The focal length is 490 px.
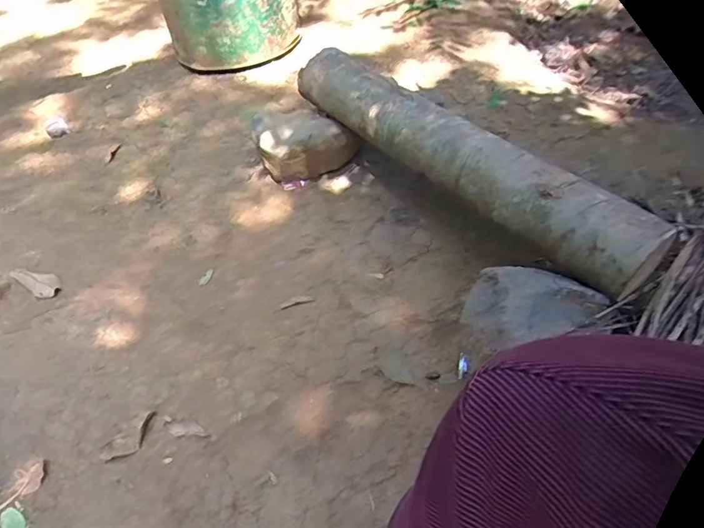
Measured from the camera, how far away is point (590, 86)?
167.1cm

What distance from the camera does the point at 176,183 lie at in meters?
1.550

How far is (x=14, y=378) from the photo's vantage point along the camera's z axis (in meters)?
1.096

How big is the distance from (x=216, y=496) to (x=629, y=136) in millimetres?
1438

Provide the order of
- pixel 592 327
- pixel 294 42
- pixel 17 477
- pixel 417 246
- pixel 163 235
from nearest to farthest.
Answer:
pixel 592 327 < pixel 17 477 < pixel 417 246 < pixel 163 235 < pixel 294 42

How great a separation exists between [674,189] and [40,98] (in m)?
2.472

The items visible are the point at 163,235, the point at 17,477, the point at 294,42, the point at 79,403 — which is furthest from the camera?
the point at 294,42

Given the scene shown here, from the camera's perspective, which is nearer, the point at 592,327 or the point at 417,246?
the point at 592,327

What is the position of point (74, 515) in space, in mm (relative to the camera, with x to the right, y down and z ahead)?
(-501, 453, 877)

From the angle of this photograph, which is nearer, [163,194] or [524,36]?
[163,194]

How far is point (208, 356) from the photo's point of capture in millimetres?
1067

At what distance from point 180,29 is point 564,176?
5.857ft

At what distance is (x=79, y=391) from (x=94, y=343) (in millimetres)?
124

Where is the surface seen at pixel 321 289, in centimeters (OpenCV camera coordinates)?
(-7.2, 6.0, 114.9)

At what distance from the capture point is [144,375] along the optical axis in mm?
1049

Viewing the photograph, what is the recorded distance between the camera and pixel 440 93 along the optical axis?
169.6 cm

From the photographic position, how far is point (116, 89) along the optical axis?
217.2cm

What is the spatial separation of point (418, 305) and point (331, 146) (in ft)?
1.928

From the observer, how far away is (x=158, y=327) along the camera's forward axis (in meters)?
1.136

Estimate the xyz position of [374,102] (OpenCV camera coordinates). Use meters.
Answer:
(0.058, -0.414, 1.247)

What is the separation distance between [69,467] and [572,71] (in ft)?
6.251

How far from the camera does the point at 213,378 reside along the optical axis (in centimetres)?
103.5

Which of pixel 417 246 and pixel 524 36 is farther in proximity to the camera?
pixel 524 36
